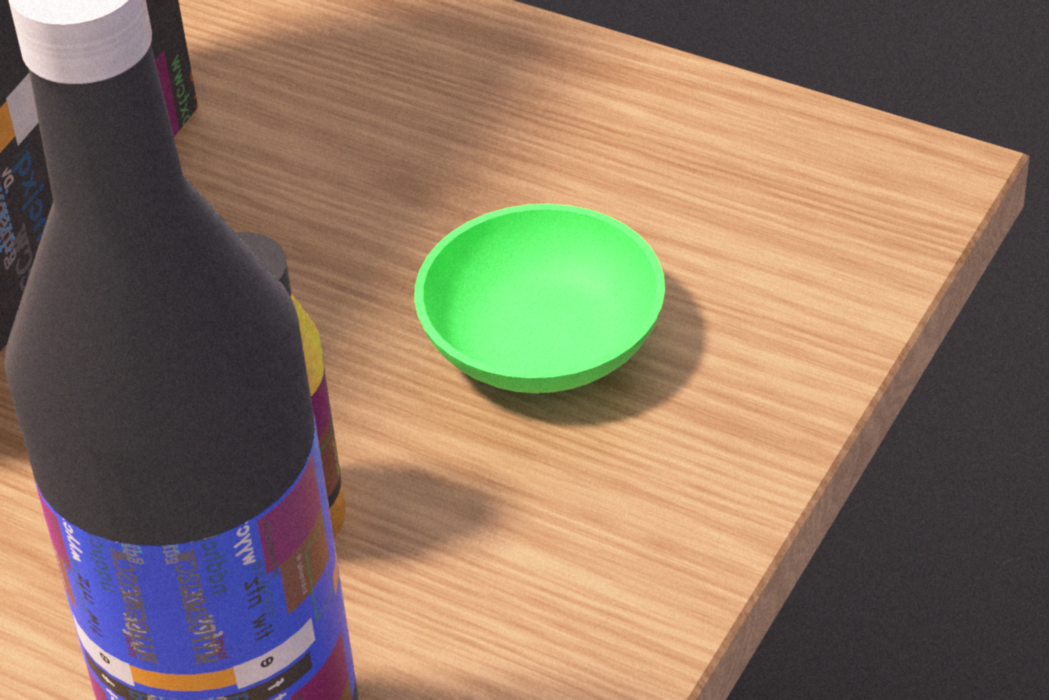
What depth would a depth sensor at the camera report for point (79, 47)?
Looks like 567 mm.

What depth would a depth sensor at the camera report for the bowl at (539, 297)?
Looks like 921 mm.

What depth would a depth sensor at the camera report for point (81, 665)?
Looks like 817 mm.

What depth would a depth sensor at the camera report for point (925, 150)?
Looks like 973 mm.

